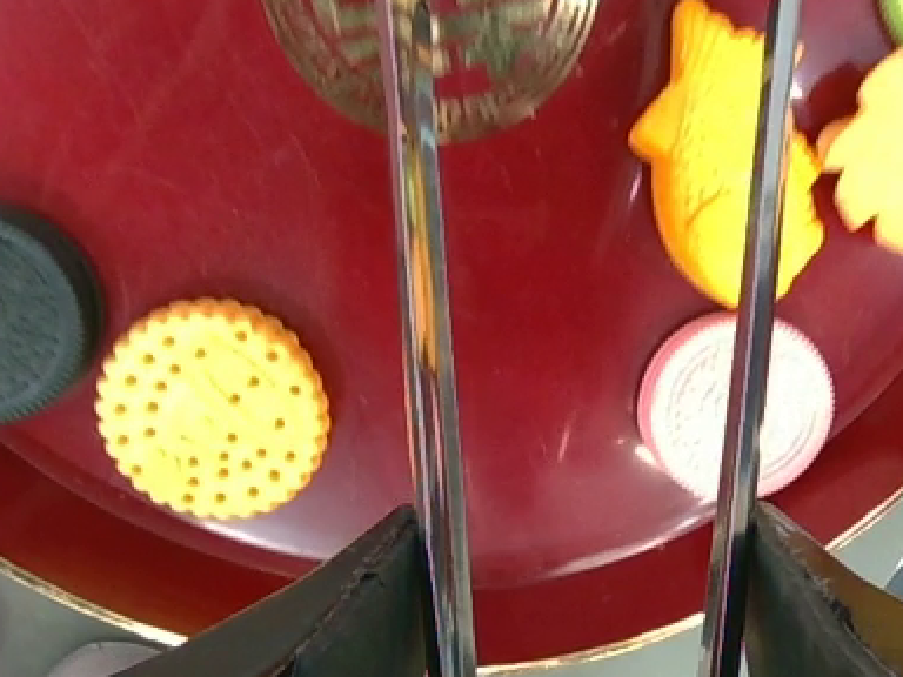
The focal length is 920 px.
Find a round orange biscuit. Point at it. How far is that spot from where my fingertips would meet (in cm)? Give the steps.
Where the fingertips would meet: at (584, 526), depth ≈ 14.9 cm
Round orange biscuit: at (215, 417), depth ≈ 19.4 cm
Ahead = object depth − fingertip depth = 19.4 − 14.9 = 4.5 cm
Right of the fingertips ≈ -7.8 cm
Down from the fingertips ≈ -1.7 cm
Total distance = √(ahead² + right² + down²) = √(4.5² + (-7.8)² + (-1.7)²) = 9.2 cm
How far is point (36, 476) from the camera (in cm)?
19.9
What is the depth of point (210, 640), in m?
0.092
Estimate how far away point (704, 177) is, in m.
0.188
